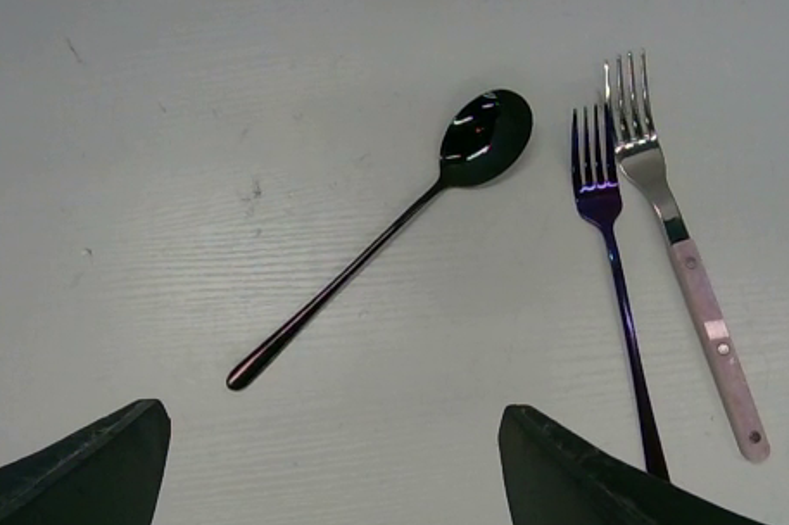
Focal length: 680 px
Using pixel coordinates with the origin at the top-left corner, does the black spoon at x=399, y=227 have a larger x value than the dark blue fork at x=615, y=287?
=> no
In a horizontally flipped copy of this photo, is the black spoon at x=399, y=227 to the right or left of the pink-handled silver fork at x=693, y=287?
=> right
